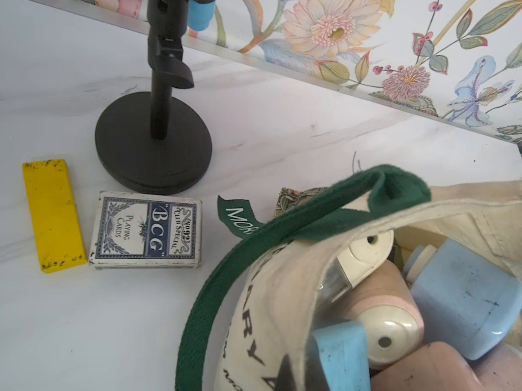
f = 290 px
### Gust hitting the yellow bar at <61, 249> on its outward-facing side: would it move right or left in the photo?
right

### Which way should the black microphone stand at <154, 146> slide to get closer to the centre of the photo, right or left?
right

